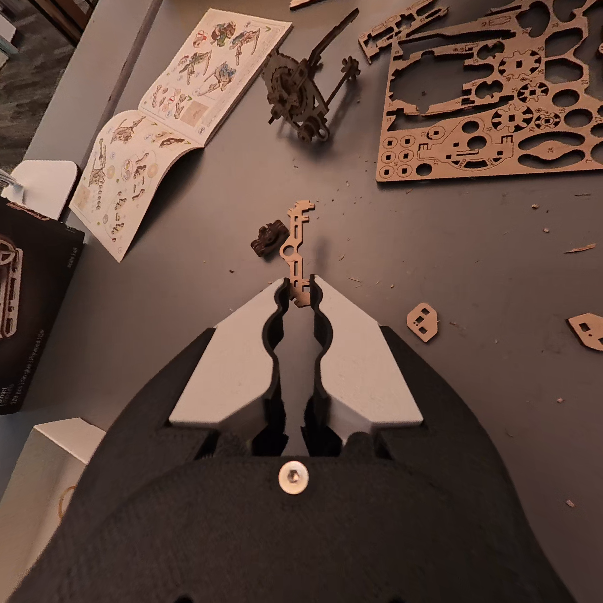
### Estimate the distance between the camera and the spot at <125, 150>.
Approximately 10.9 inches.

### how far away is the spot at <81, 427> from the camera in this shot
Approximately 8.5 inches.

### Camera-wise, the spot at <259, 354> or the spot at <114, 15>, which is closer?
The spot at <259, 354>.

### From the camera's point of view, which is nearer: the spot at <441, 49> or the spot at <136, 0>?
The spot at <441, 49>.

